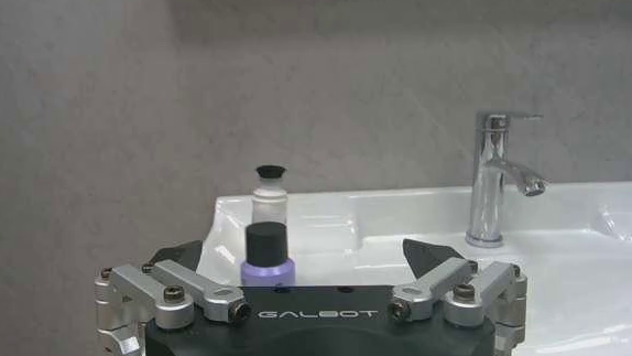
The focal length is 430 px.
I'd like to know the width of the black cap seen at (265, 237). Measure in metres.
approximately 0.032 m

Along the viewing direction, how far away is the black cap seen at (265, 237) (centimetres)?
approximately 33.9 cm

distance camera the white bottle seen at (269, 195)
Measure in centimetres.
approximately 45.9 cm

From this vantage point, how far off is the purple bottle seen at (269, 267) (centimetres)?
approximately 33.7 cm

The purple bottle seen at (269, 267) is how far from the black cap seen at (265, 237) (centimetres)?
approximately 2.3 cm

